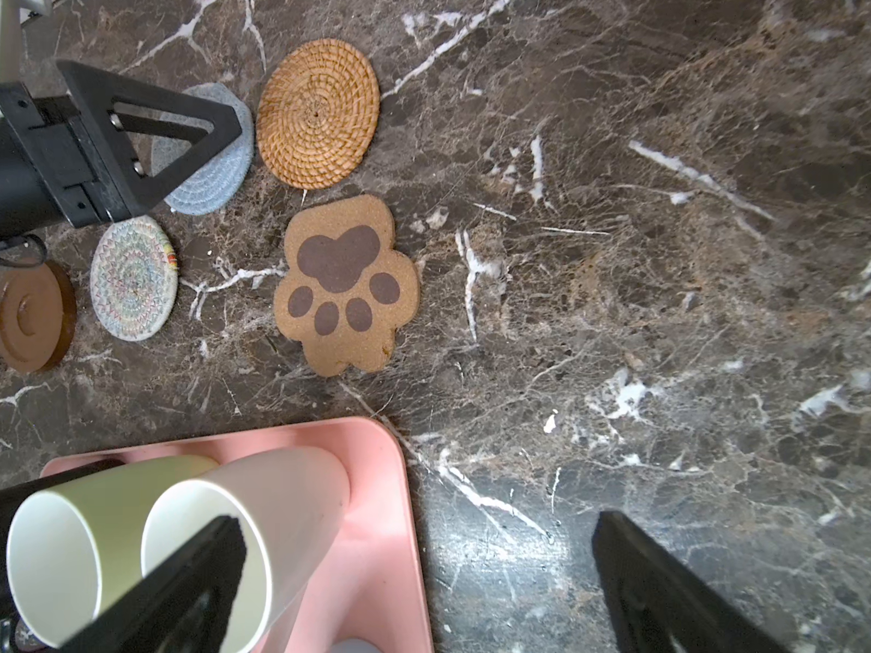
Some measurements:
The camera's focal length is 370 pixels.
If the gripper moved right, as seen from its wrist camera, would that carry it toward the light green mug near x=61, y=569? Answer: no
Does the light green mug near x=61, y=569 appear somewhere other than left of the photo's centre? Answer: no
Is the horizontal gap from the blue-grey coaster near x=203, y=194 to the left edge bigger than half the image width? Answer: no
